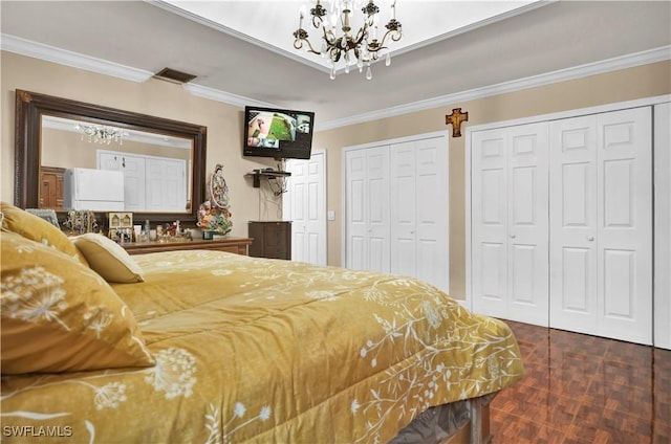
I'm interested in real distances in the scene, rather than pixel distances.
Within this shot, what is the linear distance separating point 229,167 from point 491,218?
119 inches

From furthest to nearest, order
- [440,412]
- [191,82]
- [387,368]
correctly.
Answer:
[191,82], [440,412], [387,368]

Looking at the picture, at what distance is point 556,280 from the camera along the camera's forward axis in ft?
11.7

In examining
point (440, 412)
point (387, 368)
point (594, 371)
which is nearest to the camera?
point (387, 368)

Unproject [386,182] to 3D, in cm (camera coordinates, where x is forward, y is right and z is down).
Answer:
(481, 67, -52)

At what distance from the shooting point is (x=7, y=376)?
2.08 feet

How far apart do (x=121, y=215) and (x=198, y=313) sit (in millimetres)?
2790

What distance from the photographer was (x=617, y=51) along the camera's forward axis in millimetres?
3104

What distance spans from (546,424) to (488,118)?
3.06 metres

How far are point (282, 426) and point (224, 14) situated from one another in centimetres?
282

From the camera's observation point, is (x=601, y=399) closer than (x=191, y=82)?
Yes

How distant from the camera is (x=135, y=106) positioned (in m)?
3.54

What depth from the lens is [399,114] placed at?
15.3 feet

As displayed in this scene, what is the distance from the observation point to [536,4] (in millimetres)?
2414

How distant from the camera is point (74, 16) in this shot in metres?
2.58

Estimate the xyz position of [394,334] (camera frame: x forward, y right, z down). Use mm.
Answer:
(1236, 200, 380)

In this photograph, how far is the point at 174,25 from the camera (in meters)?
2.70

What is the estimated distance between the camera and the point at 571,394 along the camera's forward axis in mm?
2205

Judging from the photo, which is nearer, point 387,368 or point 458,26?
point 387,368

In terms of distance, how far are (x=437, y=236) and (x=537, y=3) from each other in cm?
254

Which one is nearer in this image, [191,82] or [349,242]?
[191,82]

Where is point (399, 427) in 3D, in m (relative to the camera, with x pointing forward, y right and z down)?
(1.18, 0.21, 0.66)

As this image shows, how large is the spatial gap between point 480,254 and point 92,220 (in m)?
3.84
